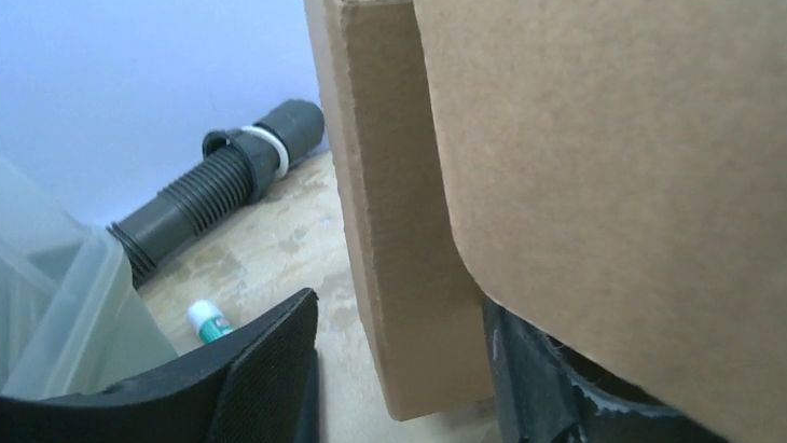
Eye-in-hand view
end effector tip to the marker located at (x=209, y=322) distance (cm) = 20.0
